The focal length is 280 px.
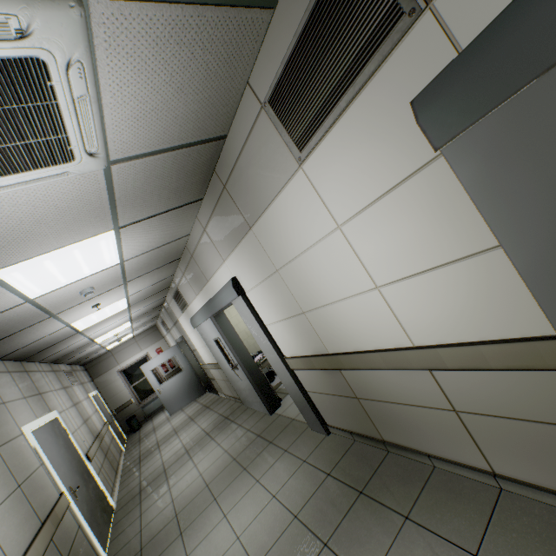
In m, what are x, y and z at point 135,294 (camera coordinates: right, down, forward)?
(-2.82, 0.33, 5.48)

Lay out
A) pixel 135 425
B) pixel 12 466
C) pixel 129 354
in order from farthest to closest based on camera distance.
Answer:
pixel 129 354, pixel 135 425, pixel 12 466

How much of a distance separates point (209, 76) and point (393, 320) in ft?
6.47

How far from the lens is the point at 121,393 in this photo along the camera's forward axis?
11414 millimetres

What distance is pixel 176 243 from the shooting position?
4129 millimetres

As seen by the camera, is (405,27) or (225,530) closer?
(405,27)

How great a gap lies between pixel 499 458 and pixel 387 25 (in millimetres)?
2549

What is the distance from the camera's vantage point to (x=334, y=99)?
60.2 inches

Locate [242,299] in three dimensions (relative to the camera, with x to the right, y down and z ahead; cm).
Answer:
(-45, 27, 358)

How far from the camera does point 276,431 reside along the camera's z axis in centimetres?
444

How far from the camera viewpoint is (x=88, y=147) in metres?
1.58

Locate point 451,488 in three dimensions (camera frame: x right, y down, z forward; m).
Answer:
(1.30, 1.59, 2.09)

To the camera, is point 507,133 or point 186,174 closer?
point 507,133

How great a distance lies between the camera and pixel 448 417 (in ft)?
6.52

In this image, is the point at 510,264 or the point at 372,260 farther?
the point at 372,260

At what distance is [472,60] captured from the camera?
98cm

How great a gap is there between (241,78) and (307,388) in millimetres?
3281

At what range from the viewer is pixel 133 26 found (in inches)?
47.8

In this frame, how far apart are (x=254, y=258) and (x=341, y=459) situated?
7.85ft

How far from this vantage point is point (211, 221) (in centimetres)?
340

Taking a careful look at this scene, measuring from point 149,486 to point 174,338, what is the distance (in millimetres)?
5399

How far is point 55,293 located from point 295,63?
3.49m

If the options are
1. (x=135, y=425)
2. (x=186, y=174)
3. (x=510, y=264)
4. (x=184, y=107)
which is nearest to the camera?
(x=510, y=264)
